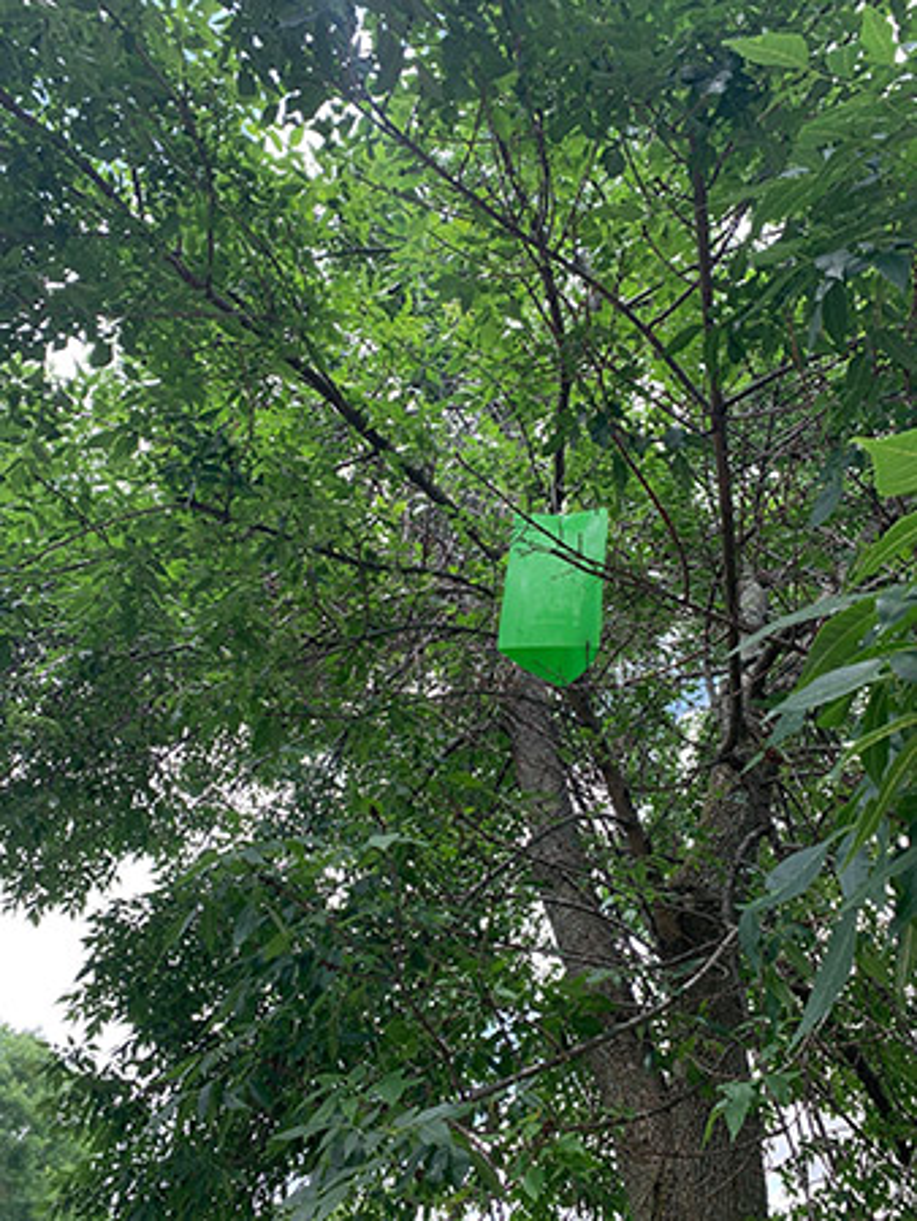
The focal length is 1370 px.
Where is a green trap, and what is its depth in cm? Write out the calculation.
Location: (554, 595)
Endpoints: (546, 679), (568, 514)
Size in the image = sqrt((568 - 546)**2 + (679 - 514)**2) = 166 px
Physical size ~ 57.0 cm
Depth = focal length * physical size / size in the image = 1370 * 57.0 / 166 = 470.4 cm
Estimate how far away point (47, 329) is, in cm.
461.1
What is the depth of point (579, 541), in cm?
459.6
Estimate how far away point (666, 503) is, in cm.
634.5
